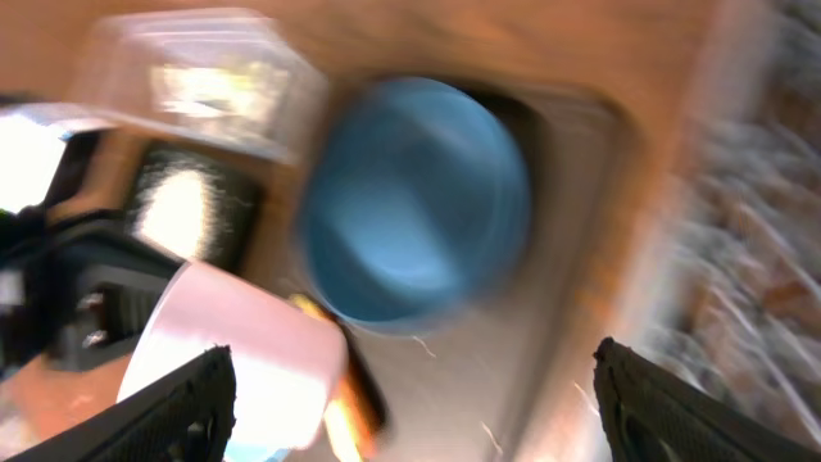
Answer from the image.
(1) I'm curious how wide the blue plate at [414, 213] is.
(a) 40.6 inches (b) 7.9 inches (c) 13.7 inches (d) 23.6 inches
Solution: b
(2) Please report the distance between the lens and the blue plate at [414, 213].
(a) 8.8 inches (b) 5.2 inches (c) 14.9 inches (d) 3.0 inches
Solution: c
